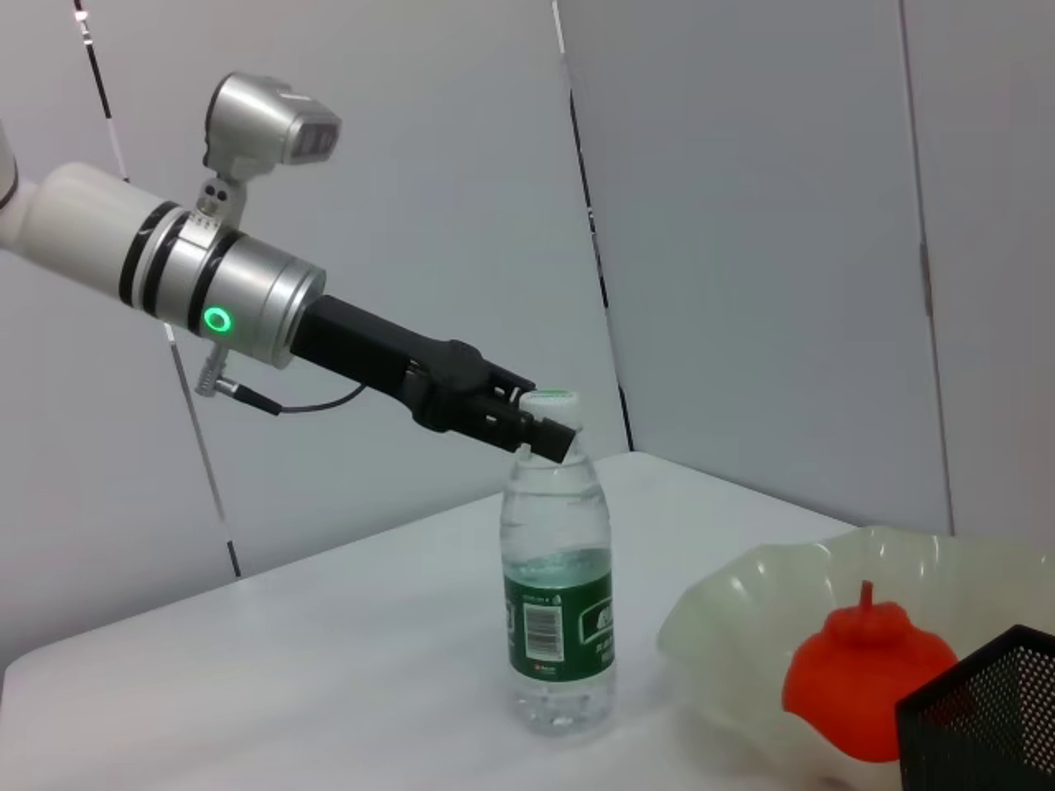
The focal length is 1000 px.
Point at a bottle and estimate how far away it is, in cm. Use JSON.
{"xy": [554, 510], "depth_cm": 51.8}
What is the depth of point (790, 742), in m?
0.45
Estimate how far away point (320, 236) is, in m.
0.89
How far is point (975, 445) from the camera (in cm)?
63.6
